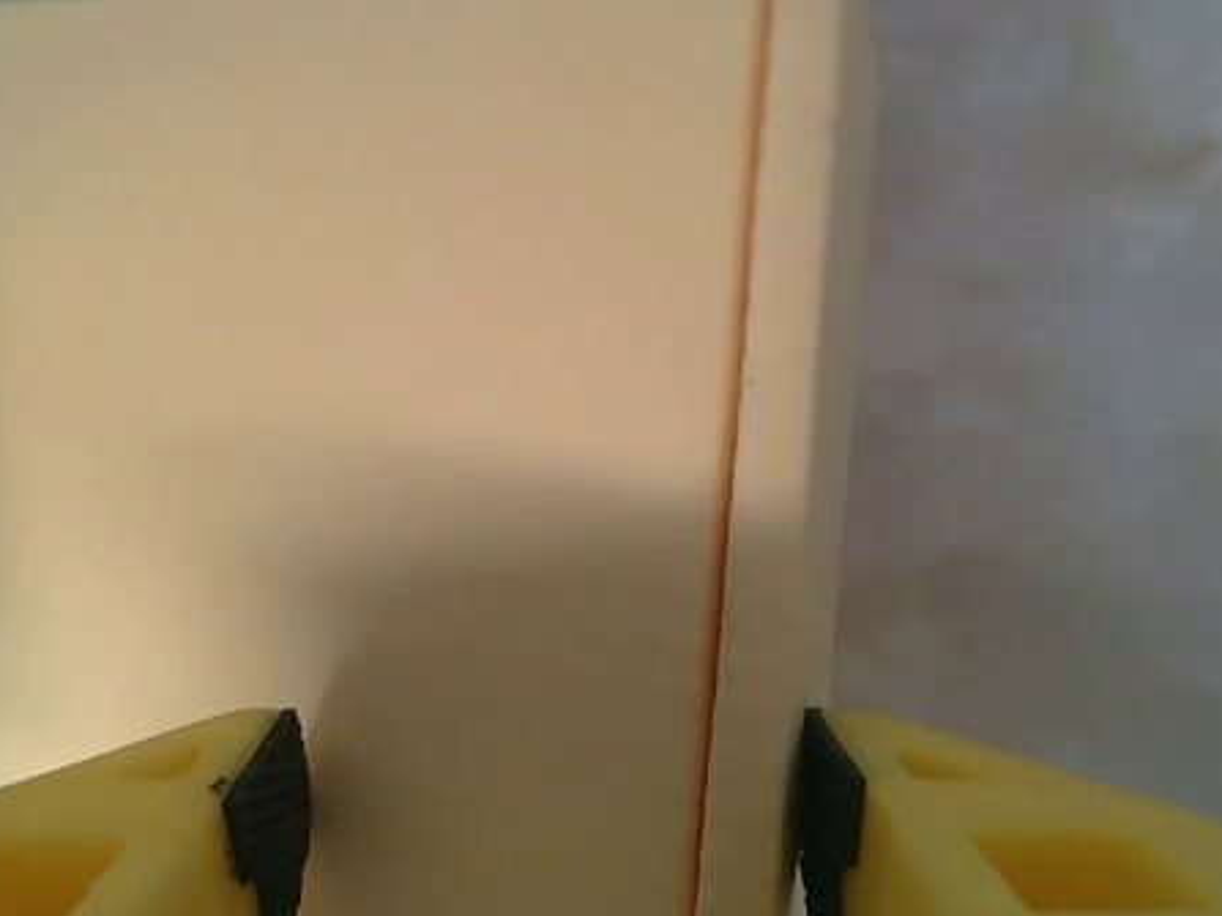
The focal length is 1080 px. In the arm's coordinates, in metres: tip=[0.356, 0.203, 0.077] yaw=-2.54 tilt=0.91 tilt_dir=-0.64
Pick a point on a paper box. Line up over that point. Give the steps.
Paper box: at (362, 348)
Where the gripper would land: (561, 765)
Gap right in the picture: about -0.017 m
Gap up in the picture: about 0.039 m
Picture right, in the arm's axes = (cos(yaw), sin(yaw)) = (cos(-2.54), sin(-2.54)) = (-0.824, -0.566)
Picture up, in the arm's axes = (-sin(yaw), cos(yaw)) = (0.566, -0.824)
Move = gap right * picture right + gap up * picture up = -0.017 * (-0.824, -0.566) + 0.039 * (0.566, -0.824) = (0.036, -0.023) m
Target = tip + move = (0.356, 0.203) + (0.036, -0.023) = (0.392, 0.180) m
Distance to move = sqrt(0.036^2 + (-0.023)^2) = 0.043 m
Lined up before moving (within 0.02 m)? 0.043 >= 0.02, so no
